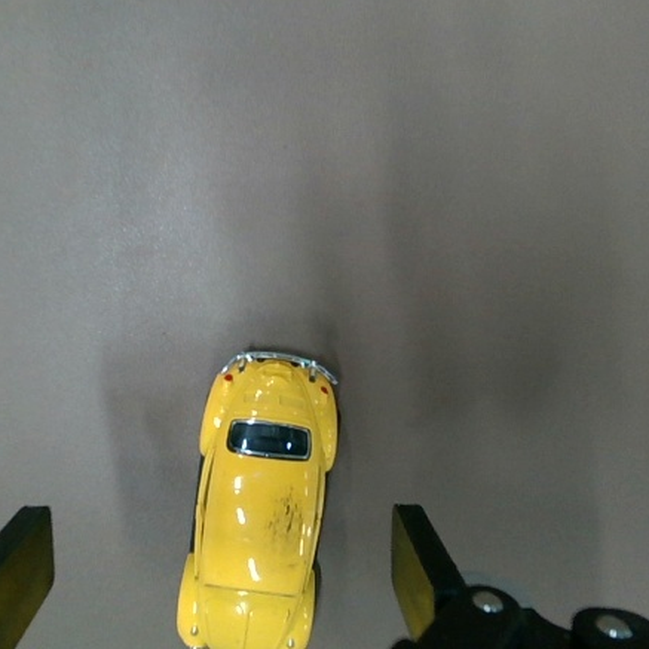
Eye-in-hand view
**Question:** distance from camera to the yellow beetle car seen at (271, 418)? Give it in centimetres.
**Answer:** The yellow beetle car seen at (271, 418) sits 17.7 cm from the camera.

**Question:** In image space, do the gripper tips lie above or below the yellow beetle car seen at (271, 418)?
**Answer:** In the picture, the gripper tips are below the yellow beetle car seen at (271, 418).

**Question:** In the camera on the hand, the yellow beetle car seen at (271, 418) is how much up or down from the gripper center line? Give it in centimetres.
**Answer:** From the hand camera's perspective, the yellow beetle car seen at (271, 418) is offset from the gripper centerline by 2.5 cm up.

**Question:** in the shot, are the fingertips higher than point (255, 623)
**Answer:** Yes.

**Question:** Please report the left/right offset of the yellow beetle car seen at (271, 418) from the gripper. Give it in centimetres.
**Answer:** The left/right gap between the gripper fingers and the yellow beetle car seen at (271, 418) measures 1.4 cm to the right.

